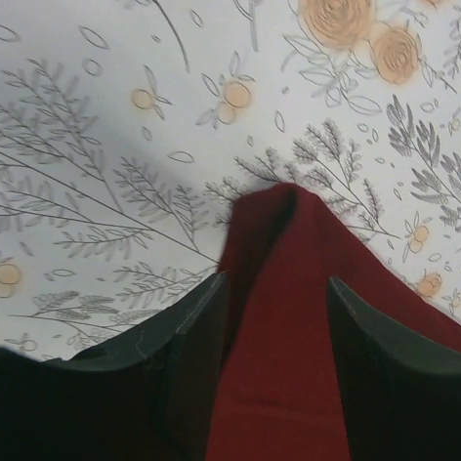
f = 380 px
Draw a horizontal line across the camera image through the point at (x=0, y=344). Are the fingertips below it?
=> no
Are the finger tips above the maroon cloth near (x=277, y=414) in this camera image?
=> yes
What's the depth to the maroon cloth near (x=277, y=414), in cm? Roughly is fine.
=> 23 centimetres
